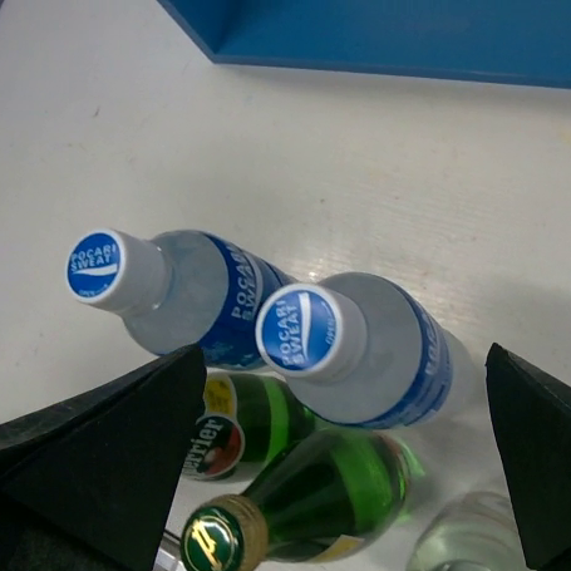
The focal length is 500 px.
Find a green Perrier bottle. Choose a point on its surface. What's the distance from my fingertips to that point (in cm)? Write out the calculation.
Where the fingertips would meet: pixel (342, 359), depth ~ 14.9 cm
Green Perrier bottle: pixel (331, 492), depth ~ 22.3 cm
Ahead = object depth - fingertip depth = 22.3 - 14.9 = 7.4 cm
Right of the fingertips ~ -0.8 cm
Down from the fingertips ~ 7.0 cm
Total distance = sqrt(ahead**2 + right**2 + down**2) = sqrt(7.4**2 + (-0.8)**2 + 7.0**2) = 10.2 cm
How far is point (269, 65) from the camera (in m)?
0.432
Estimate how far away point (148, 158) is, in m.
0.456
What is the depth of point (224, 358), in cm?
23.2
